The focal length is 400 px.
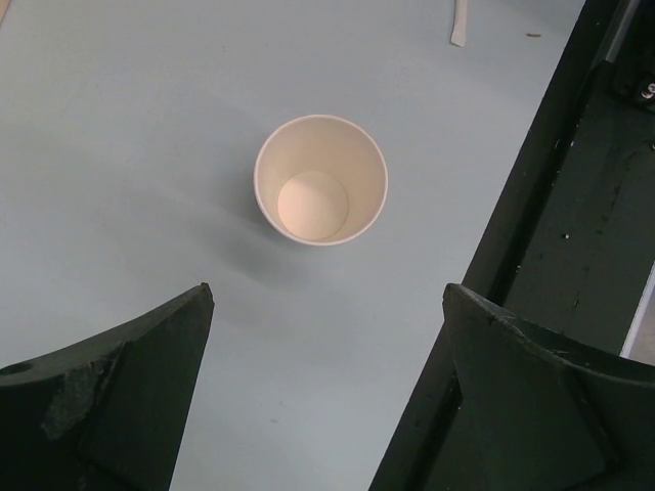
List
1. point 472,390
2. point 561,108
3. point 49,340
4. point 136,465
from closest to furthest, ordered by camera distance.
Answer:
point 136,465, point 472,390, point 49,340, point 561,108

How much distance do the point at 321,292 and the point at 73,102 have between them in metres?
0.264

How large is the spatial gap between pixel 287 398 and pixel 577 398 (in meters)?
0.287

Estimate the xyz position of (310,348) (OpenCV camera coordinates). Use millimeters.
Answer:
(-17, 83, 334)

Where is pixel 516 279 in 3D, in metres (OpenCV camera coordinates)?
(0.167, 0.028, 0.358)

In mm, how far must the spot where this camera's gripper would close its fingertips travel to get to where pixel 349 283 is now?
196

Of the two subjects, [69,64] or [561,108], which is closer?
[69,64]

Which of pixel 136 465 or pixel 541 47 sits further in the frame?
pixel 541 47

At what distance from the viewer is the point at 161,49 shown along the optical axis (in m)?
0.348

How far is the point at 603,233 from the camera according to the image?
0.370m

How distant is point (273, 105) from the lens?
0.353 m

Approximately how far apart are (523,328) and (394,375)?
0.256m

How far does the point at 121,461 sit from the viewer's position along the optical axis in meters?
0.087

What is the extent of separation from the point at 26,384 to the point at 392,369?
0.306 m

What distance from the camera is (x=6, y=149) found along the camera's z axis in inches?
12.75

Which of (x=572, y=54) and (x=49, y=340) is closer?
(x=49, y=340)

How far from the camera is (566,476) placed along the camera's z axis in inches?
2.96

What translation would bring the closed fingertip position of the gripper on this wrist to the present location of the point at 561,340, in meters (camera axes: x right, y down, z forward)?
(0.056, 0.004, -0.056)

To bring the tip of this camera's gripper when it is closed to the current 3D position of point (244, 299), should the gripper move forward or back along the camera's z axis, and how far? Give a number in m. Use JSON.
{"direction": "forward", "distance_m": 0.183}

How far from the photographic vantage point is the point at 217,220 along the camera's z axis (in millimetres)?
337

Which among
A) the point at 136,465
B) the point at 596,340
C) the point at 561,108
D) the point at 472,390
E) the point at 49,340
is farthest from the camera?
the point at 561,108

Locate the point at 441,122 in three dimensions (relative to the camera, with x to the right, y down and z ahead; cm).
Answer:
(10.3, -11.8, 37.0)

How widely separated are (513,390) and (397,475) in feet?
0.949

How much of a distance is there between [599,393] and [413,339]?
28.9 centimetres

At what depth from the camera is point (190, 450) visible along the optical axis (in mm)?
315

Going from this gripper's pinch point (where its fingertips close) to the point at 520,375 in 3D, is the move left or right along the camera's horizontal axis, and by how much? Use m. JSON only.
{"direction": "right", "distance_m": 0.045}

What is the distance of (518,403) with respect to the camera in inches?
3.59
